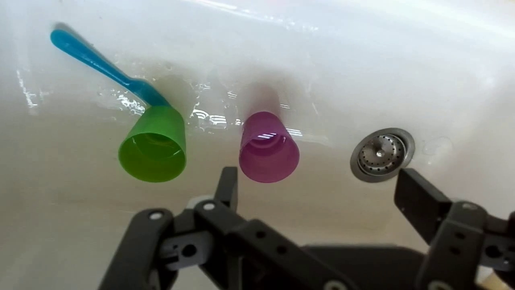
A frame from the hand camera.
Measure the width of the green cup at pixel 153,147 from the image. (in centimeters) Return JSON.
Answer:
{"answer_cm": 7.3}
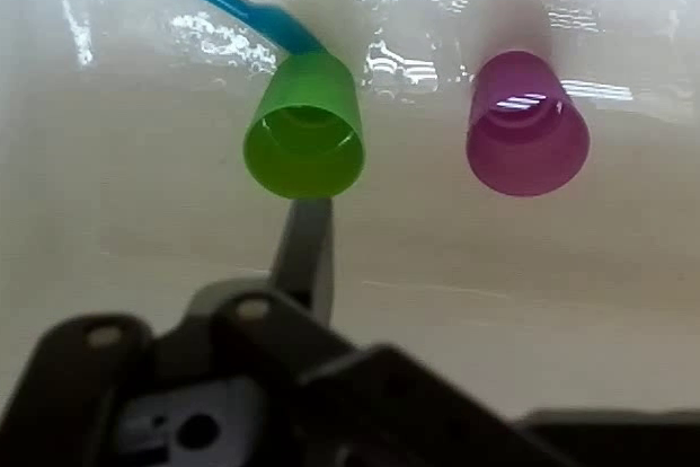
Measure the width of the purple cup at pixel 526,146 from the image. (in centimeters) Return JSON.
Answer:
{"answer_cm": 7.3}
